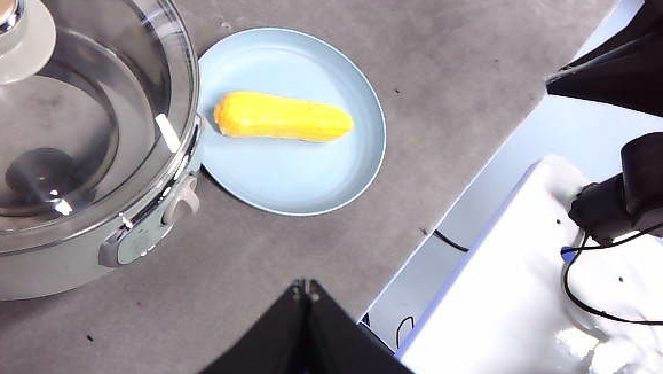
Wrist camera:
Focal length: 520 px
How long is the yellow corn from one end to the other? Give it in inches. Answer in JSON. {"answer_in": 5.3}
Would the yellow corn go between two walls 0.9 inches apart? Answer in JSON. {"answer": false}
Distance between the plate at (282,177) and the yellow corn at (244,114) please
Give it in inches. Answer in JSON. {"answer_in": 2.7}
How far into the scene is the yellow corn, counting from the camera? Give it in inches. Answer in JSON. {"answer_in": 18.5}
